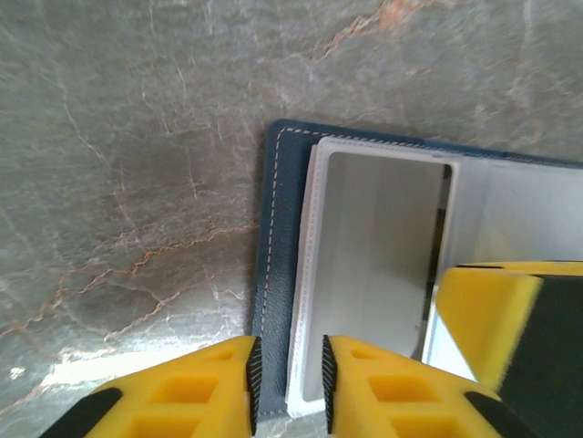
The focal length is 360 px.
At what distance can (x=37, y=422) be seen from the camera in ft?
0.344

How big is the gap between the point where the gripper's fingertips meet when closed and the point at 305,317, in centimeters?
2.5

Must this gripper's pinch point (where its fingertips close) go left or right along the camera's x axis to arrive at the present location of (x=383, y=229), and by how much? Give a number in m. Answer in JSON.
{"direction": "right", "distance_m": 0.032}

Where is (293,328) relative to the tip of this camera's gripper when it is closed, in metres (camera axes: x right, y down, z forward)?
(0.001, 0.001, 0.025)

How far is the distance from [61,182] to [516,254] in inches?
7.08

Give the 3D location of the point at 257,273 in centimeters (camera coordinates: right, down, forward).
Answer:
(-1.0, 1.7, 11.6)

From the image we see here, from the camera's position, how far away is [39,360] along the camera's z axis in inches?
4.02

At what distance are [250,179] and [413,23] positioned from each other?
80 mm

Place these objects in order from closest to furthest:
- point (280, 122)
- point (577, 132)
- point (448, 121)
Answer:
point (280, 122), point (448, 121), point (577, 132)

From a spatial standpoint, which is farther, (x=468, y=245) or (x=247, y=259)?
(x=468, y=245)

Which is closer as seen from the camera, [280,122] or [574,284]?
[574,284]

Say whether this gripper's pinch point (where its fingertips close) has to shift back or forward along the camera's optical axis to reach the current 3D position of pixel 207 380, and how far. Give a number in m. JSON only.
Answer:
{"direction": "back", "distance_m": 0.023}

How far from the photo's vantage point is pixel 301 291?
0.116m

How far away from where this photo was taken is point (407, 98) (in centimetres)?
12.9

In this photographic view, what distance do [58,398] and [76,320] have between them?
25mm

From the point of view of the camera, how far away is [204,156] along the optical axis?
108 mm

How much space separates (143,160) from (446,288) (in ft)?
0.354

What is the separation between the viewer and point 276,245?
11.4 centimetres

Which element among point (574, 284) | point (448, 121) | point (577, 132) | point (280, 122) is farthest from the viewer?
point (577, 132)

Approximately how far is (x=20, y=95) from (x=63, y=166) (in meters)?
0.019

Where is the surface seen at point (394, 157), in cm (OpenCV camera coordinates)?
(3.7, -2.1, 12.1)

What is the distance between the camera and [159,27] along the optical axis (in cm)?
9.8

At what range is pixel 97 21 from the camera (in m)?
0.093

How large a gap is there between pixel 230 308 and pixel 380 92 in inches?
3.55

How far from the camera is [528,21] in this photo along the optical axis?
0.141 metres

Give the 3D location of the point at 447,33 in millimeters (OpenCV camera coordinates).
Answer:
(59, -68, 130)
